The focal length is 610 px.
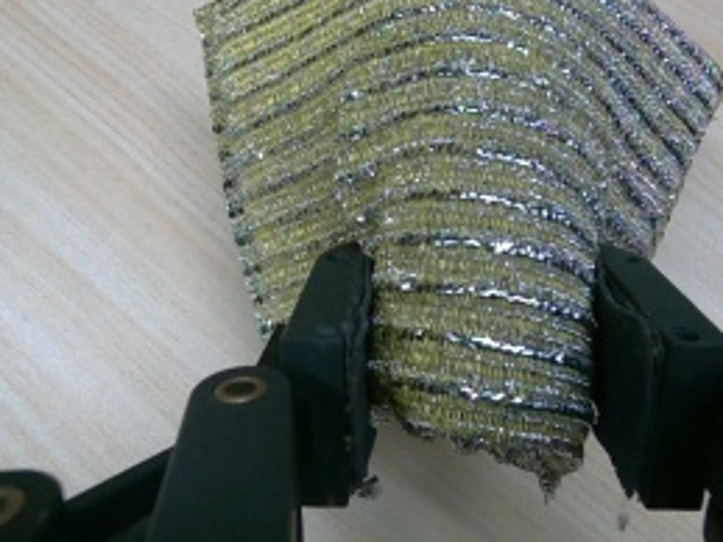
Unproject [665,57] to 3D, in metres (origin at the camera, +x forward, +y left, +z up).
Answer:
(0.111, -0.059, 0.042)

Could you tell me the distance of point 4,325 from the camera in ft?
0.511

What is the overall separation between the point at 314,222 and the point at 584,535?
97 mm

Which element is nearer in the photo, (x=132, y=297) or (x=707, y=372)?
(x=707, y=372)

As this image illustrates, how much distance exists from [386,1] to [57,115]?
0.360 feet

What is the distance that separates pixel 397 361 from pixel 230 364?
2.98 inches

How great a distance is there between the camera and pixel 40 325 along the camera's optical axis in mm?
155

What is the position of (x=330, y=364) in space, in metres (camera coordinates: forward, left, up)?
(0.074, 0.003, -0.011)

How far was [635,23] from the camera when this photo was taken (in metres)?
0.105

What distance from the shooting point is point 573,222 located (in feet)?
0.286

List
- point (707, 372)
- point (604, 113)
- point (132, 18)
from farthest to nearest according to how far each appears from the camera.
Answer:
point (132, 18)
point (604, 113)
point (707, 372)

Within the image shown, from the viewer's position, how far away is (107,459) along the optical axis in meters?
0.148

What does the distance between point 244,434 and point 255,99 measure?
72 millimetres

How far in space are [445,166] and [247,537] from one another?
57 millimetres

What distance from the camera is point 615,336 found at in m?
0.081

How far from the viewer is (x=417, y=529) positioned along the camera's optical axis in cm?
14.0

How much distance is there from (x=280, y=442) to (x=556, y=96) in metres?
0.065

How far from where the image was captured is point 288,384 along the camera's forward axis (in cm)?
7.3

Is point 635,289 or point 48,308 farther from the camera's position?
point 48,308

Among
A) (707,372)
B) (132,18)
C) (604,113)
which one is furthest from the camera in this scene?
(132,18)

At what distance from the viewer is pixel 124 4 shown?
0.572 feet

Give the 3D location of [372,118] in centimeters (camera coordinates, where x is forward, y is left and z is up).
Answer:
(9.5, -0.2, 2.4)
